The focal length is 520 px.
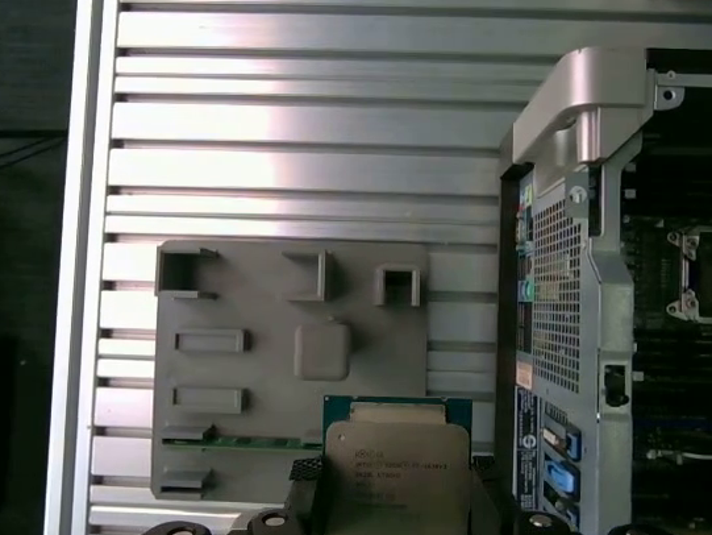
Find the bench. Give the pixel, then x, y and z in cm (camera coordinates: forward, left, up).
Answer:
(315, 86), at (44.1, 3.4, 15.2)

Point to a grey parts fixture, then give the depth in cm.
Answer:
(249, 349), 42.0 cm

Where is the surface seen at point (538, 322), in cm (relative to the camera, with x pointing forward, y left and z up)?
(35.0, -12.4, -3.7)

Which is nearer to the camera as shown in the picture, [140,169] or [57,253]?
[140,169]

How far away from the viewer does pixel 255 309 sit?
0.42 meters

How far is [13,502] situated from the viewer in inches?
49.36

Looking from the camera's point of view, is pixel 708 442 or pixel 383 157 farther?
pixel 383 157

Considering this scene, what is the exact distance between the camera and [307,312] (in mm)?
420

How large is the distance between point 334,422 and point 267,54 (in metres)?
0.37

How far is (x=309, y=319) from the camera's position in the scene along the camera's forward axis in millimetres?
420

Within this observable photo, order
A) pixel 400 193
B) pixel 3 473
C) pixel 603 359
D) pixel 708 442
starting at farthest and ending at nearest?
pixel 3 473
pixel 400 193
pixel 708 442
pixel 603 359

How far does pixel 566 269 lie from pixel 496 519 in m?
0.21

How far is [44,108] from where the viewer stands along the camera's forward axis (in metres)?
1.35

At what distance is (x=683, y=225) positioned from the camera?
39.6 cm

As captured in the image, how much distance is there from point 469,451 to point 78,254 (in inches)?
15.69

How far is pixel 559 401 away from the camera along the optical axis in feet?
0.98

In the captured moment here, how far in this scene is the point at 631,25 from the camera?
0.43m

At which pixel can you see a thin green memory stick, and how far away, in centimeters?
(241,440), 41.0 centimeters

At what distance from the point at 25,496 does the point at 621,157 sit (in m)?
1.49

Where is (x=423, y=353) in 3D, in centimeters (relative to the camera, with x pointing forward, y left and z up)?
(41.5, -5.4, -6.9)

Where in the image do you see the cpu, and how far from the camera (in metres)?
[395,489], 0.150 metres
